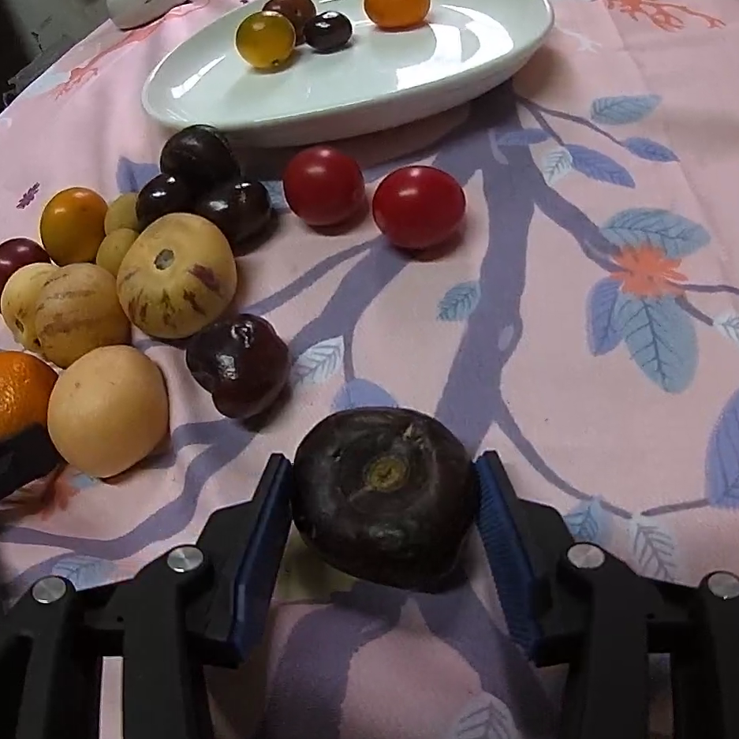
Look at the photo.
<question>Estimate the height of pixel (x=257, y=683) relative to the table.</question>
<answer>0.030 m.</answer>
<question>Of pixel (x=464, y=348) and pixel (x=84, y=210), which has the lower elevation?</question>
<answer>Pixel (x=464, y=348).</answer>
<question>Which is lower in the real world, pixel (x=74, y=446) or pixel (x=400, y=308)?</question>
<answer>Pixel (x=400, y=308).</answer>
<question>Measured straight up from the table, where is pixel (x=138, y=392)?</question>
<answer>0.023 m.</answer>
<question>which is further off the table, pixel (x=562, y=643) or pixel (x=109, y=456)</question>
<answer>Pixel (x=562, y=643).</answer>
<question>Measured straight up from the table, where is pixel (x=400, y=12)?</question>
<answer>0.025 m.</answer>
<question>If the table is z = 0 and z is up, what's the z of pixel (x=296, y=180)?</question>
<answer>0.023 m.</answer>
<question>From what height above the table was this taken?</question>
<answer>0.126 m.</answer>
